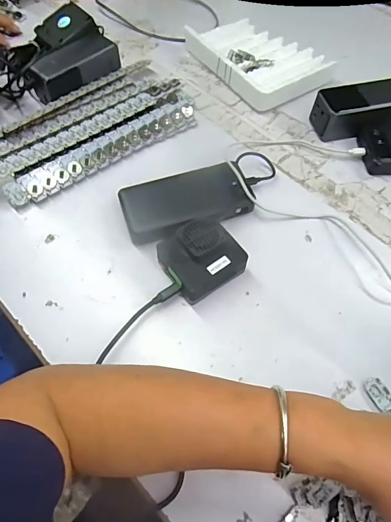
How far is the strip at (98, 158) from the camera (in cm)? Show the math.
Endpoints: (4, 195), (192, 104)
Actual span ~ 28.2 cm
Span in the image = sqrt((192 - 4)**2 + (195 - 104)**2) = 209 px
Focal length ~ 370 px
Distance from the camera = focal length * actual span / span in the image = 370 * 28.2 / 209 = 49.9 cm
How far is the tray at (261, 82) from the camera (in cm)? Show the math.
Endpoints: (185, 26), (319, 87)
Actual span ~ 24.0 cm
Span in the image = sqrt((319 - 185)**2 + (87 - 26)**2) = 147 px
Distance from the camera = focal length * actual span / span in the image = 370 * 24.0 / 147 = 60.4 cm
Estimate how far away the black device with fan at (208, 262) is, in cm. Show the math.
Endpoints: (170, 278), (231, 236)
Actual span ~ 8.1 cm
Span in the image = sqrt((231 - 170)**2 + (278 - 236)**2) = 74 px
Distance from the camera = focal length * actual span / span in the image = 370 * 8.1 / 74 = 40.5 cm
